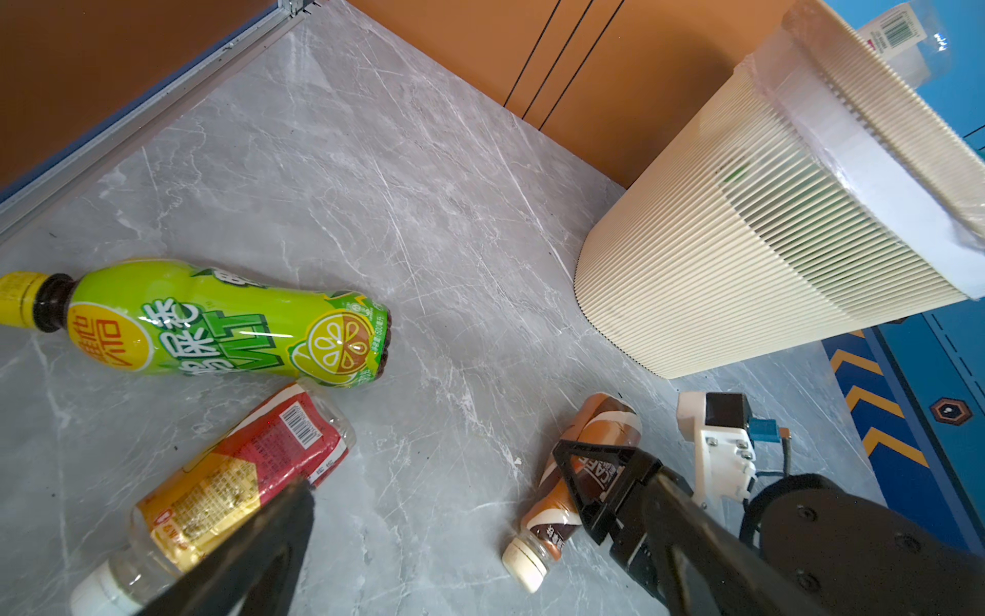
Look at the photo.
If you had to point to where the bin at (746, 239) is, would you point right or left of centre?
Right
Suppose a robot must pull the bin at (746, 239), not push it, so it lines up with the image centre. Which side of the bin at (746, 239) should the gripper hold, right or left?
Left
